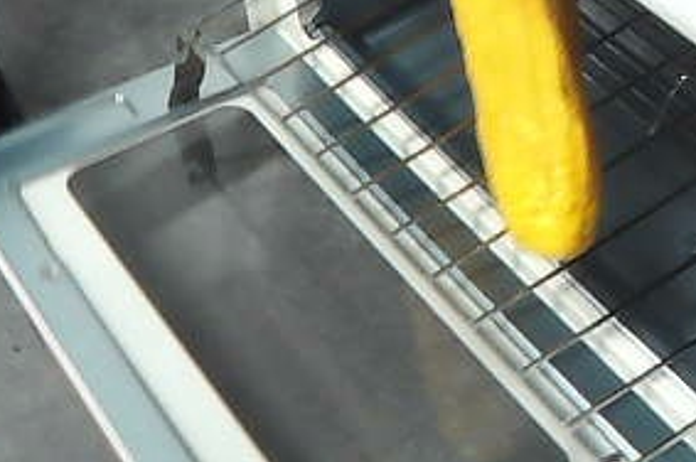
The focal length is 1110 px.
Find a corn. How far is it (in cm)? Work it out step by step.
Pixel: (515, 18)
Edge pixels: (473, 97), (581, 82)
Apparent size = sqrt((581 - 473)^2 + (97 - 82)^2) = 109 px
Physical size ≈ 3.4 cm
Depth = focal length * physical size / apparent size = 1110 * 3.4 / 109 = 34.6 cm
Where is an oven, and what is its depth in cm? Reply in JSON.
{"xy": [394, 418], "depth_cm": 43.9}
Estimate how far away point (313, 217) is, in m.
0.494
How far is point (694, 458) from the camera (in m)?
0.367
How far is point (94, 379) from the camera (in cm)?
37.3
